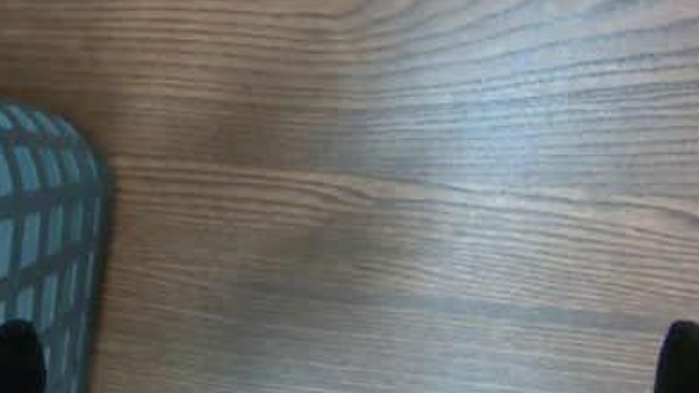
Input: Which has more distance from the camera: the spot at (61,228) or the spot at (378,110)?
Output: The spot at (378,110), by depth.
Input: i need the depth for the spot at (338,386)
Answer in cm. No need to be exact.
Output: I'd estimate 38 centimetres.
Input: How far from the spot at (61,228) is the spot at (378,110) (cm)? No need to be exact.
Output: Just about 19 centimetres.
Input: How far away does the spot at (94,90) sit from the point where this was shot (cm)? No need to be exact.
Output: The depth is 37 centimetres.
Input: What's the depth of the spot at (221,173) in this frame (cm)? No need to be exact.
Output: About 37 centimetres.
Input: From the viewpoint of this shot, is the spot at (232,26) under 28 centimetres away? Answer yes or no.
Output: no
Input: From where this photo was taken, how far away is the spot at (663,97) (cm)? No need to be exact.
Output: 35 centimetres, roughly.
